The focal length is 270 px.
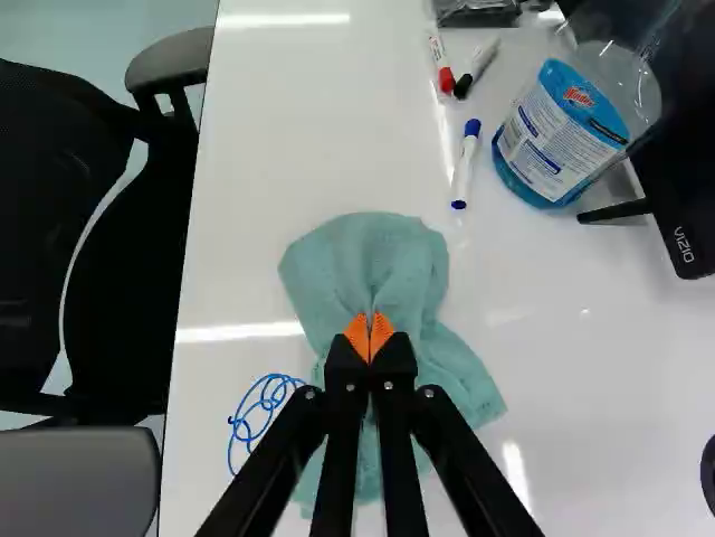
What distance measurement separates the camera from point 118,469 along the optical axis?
0.700 feet

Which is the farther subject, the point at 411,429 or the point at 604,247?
the point at 604,247

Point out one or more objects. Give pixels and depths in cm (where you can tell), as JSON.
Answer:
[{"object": "towel", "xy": [368, 258]}, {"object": "rounded bottle", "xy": [559, 137], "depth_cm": 22.9}, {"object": "scribble", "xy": [241, 425], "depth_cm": 22.7}]

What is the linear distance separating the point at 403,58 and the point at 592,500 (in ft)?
1.730

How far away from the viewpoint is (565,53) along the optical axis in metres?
0.199

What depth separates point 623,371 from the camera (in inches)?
9.63

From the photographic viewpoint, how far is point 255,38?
0.373 meters

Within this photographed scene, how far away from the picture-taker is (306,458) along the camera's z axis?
11.9cm

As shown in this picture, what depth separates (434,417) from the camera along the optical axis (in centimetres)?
11.3

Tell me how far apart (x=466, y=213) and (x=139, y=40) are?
2.333 meters

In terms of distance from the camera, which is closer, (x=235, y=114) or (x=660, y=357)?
(x=660, y=357)

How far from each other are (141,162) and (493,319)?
71.2cm

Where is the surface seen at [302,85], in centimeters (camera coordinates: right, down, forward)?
(-8.7, -25.4, 34.8)

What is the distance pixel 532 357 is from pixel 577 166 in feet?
0.577

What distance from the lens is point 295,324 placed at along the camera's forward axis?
0.832ft

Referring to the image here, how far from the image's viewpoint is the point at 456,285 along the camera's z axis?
0.267 meters

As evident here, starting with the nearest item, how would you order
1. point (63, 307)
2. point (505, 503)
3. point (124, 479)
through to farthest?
point (505, 503), point (124, 479), point (63, 307)

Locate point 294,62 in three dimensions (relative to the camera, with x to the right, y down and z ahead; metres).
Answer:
(-0.101, -0.296, 0.360)
